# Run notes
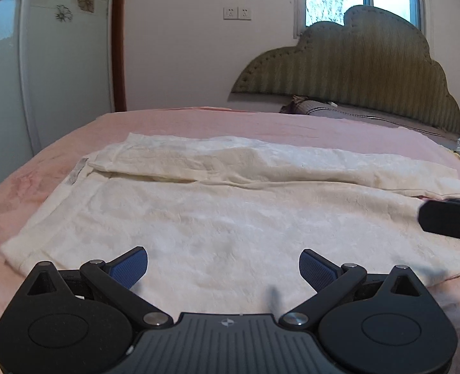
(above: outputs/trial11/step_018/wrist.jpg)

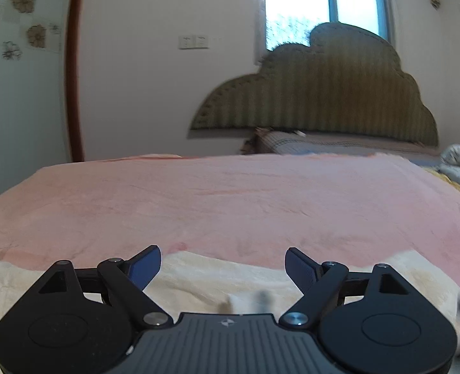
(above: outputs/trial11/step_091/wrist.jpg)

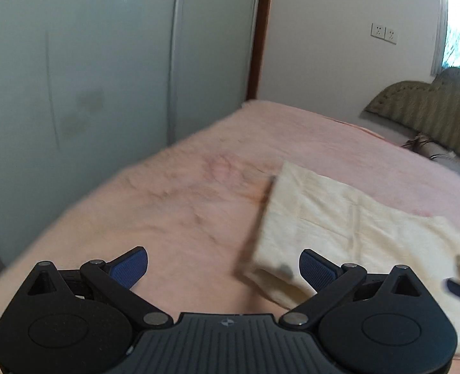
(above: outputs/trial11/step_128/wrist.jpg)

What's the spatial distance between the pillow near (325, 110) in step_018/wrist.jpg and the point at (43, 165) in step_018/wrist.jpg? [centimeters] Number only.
117
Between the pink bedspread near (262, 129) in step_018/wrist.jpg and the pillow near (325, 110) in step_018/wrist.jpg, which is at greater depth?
pillow
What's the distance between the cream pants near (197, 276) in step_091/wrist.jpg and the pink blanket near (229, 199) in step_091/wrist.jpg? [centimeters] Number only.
22
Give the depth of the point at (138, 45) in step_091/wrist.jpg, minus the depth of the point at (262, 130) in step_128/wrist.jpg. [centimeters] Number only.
63
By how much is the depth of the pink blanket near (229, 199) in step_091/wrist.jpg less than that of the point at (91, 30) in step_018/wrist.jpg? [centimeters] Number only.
56
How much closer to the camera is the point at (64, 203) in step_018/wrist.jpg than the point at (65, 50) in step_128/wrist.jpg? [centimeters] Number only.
14
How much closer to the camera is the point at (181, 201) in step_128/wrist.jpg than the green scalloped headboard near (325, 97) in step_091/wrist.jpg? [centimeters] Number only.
101
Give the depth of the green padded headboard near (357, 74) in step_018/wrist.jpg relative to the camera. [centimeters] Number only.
124
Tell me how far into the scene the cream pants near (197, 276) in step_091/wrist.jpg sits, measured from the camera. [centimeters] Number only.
20
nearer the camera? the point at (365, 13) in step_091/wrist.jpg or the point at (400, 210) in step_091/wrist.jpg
point at (400, 210) in step_091/wrist.jpg
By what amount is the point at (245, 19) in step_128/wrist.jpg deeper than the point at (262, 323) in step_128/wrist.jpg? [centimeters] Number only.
104
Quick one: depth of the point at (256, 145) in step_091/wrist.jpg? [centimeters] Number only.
123
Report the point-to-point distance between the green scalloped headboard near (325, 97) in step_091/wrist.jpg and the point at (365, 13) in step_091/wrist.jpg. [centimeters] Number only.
87
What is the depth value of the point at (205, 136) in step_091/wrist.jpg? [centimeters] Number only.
134
